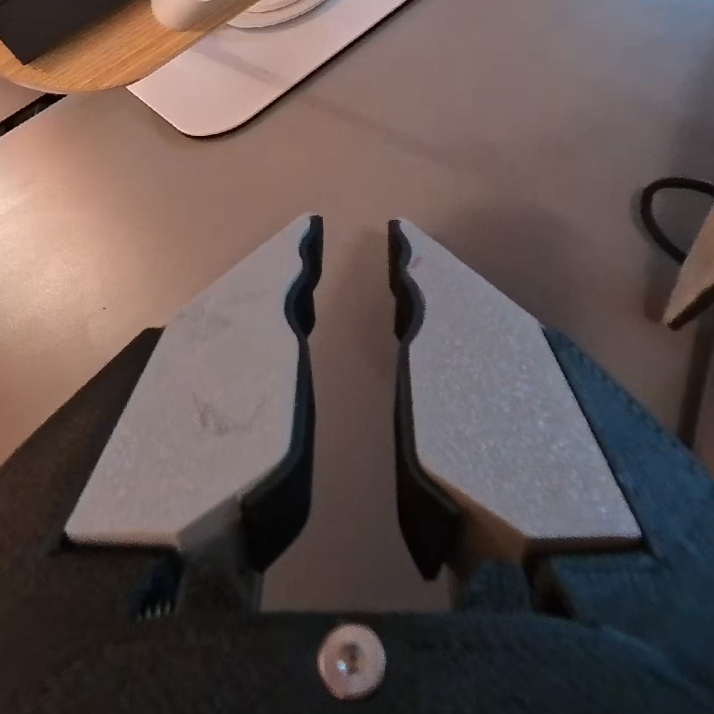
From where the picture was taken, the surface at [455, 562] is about 3 inches away.
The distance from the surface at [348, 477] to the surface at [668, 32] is 9 inches.
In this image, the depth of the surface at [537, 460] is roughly 3 inches.
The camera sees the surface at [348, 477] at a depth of 7 inches.
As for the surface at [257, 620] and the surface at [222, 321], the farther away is the surface at [222, 321].
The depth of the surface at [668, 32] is 9 inches.
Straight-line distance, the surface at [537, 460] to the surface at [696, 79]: 9 inches.
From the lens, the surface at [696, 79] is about 8 inches away.
